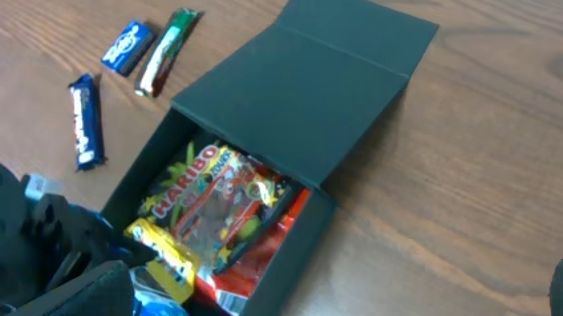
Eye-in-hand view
Operator: Measured only along the gripper's pointing direction, how far away from the fingertips is the red packet near 271,247? A rough figure will do.
Robot: Roughly 264 millimeters ahead of the tips.
Operator: How far left/right must the TCP travel to sit in line with the red packet near 271,247? A rough figure will do.
Robot: Something like 64 millimeters to the left.
Operator: quick check: the gummy packet near 209,198 left or right of the tool tip
Robot: My answer: left.
